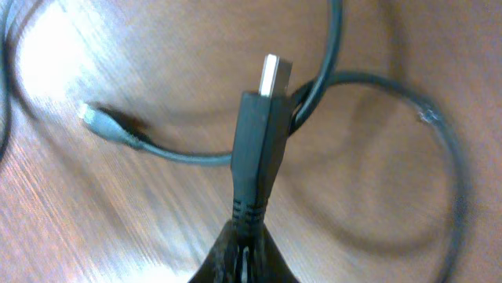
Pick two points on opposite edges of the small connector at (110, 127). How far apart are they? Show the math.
Real size ≈ 1.3 cm
Edges: (103, 138), (115, 120)
Apparent size = √((115 − 103)² + (138 − 120)²) = 22 px
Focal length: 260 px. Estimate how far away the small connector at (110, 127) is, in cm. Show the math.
Depth = focal length × real size ÷ apparent size = 260 × 1.3 ÷ 22 = 15.4 cm
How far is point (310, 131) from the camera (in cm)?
13.7
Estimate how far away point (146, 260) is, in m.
0.157
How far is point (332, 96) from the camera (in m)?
0.133
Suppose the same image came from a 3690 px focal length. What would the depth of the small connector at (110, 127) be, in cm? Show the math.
Depth = focal length × real size ÷ apparent size = 3690 × 1.3 ÷ 22 = 218.0 cm
